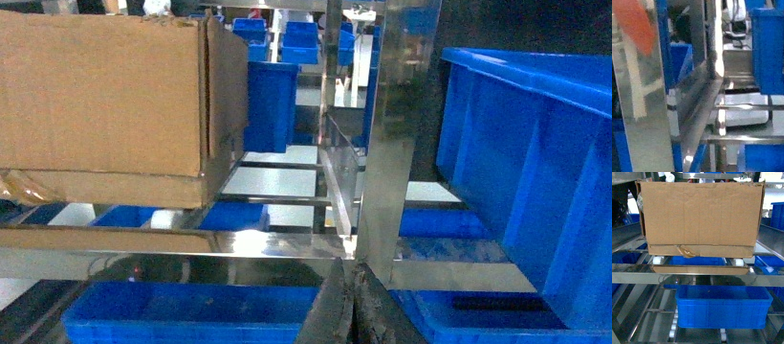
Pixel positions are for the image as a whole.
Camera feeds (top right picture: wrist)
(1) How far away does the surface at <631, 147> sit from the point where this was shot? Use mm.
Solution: The distance between the lens and the surface at <631, 147> is 311 millimetres.
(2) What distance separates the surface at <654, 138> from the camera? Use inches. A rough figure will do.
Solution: The z-distance from the camera to the surface at <654, 138> is 12 inches.
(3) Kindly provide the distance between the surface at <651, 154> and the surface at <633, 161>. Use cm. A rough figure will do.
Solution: The real-world distance between the surface at <651, 154> and the surface at <633, 161> is approximately 2 centimetres.
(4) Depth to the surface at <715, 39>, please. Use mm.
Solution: The surface at <715, 39> lies at roughly 909 millimetres from the camera.
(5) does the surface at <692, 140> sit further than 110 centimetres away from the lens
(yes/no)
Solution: No
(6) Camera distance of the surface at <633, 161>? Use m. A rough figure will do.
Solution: The depth of the surface at <633, 161> is 0.32 metres.
